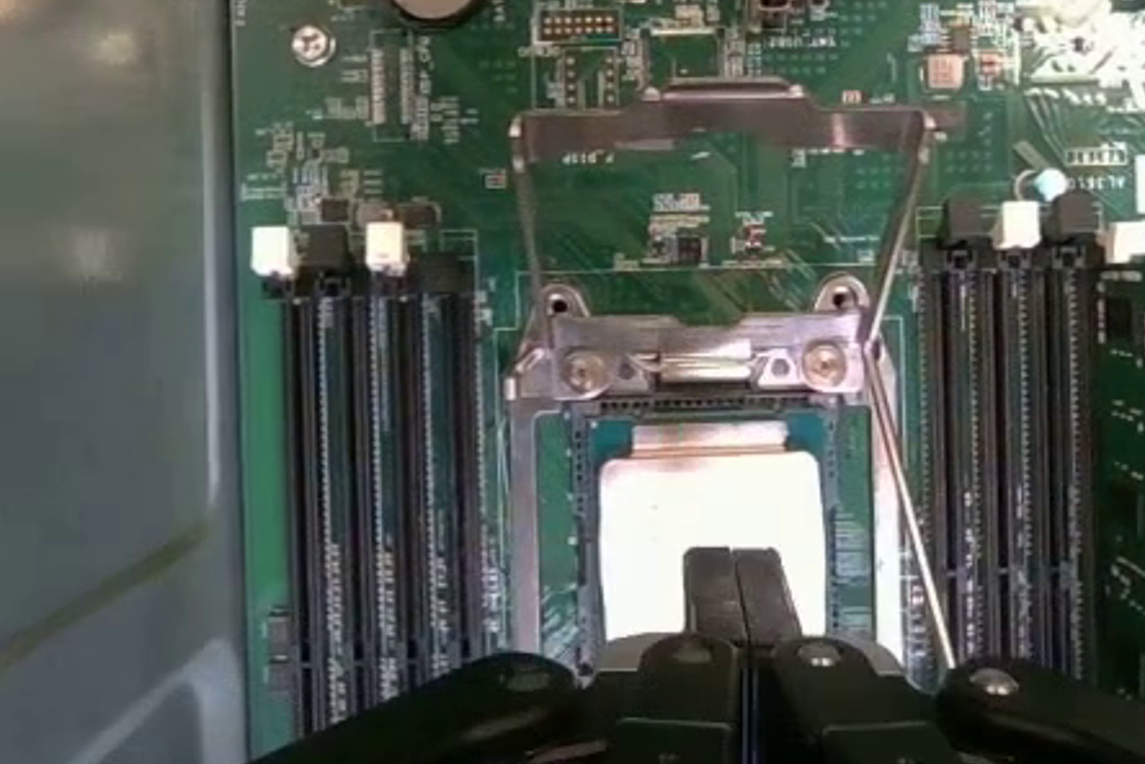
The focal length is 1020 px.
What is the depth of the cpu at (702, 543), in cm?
19.3
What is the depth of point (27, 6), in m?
0.136
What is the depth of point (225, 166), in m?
0.198
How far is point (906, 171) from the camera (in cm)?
19.8
